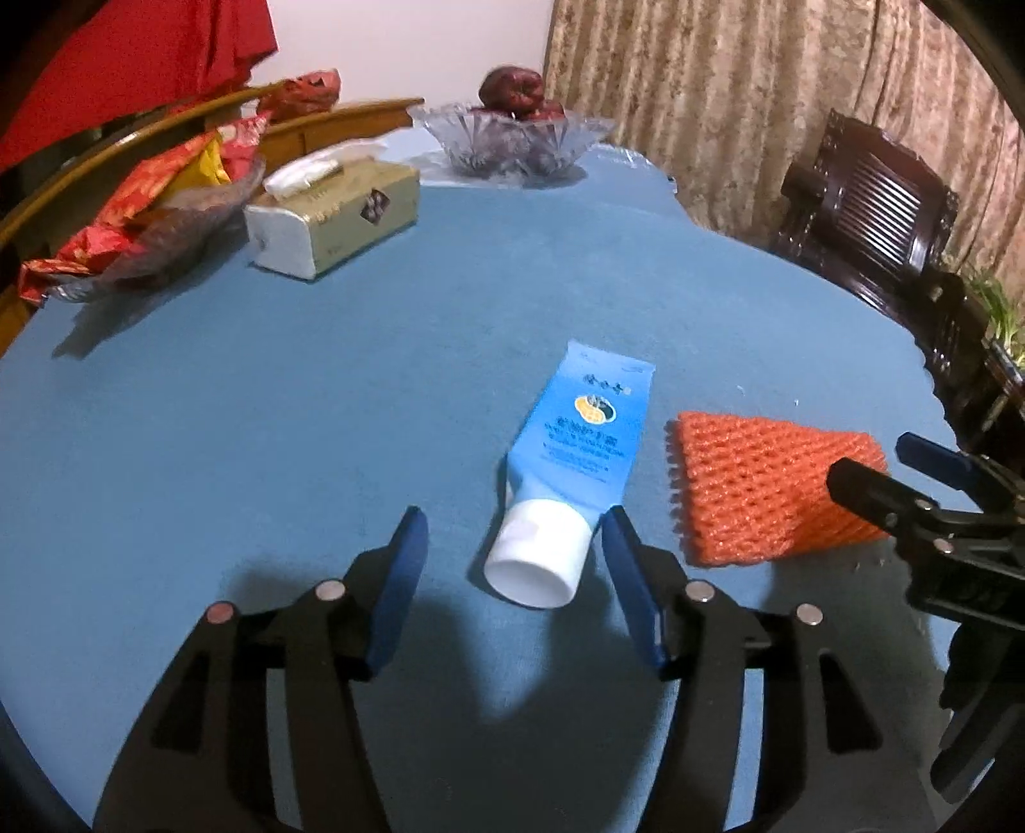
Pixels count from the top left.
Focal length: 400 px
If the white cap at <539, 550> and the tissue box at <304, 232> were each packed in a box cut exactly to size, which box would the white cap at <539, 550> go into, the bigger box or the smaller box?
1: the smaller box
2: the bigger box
1
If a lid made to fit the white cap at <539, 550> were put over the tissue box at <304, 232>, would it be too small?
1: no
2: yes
2
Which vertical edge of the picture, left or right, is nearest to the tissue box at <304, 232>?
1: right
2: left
2
